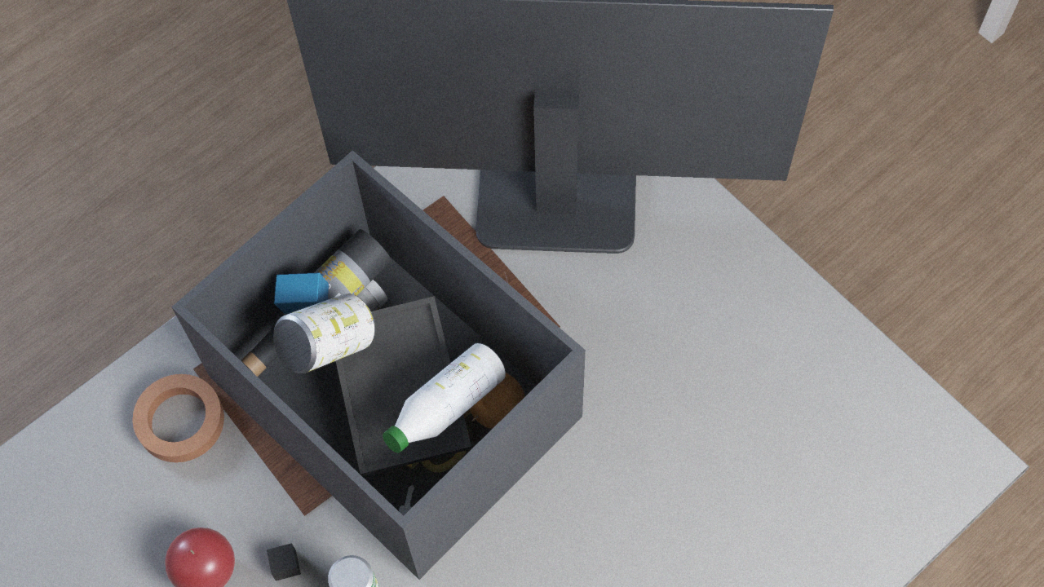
lens-to-tray located at x=393, y=379 distance - 1.90 m
the bottle located at x=446, y=397 distance to camera - 1.79 m
Distance (the point at x=285, y=359, the tray located at x=393, y=379) - 0.15 m
the block located at x=299, y=291 observed depth - 1.89 m
range the bottle located at x=446, y=397 to the point at x=492, y=172 - 0.45 m
viewer distance to the point at x=492, y=172 - 2.12 m
direct distance the block located at x=299, y=291–the point at x=84, y=443 - 0.36 m
